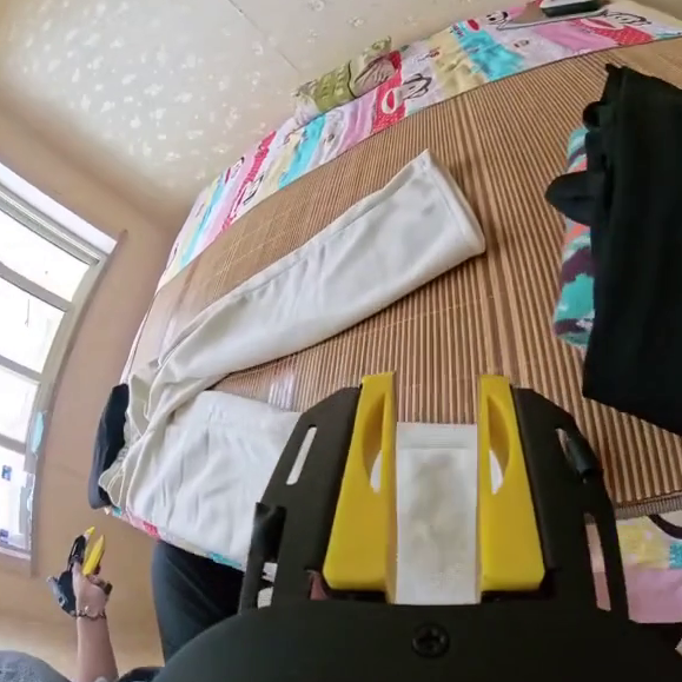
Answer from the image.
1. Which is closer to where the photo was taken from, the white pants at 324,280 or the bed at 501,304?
Closer: the bed
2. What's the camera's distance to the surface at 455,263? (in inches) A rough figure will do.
I'd say 15 inches.
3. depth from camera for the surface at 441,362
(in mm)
342 millimeters, roughly.
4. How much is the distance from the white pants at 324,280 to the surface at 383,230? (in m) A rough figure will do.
Approximately 0.12 meters.
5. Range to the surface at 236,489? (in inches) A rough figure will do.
18 inches from the camera.
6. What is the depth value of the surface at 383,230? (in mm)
Around 474 millimeters.
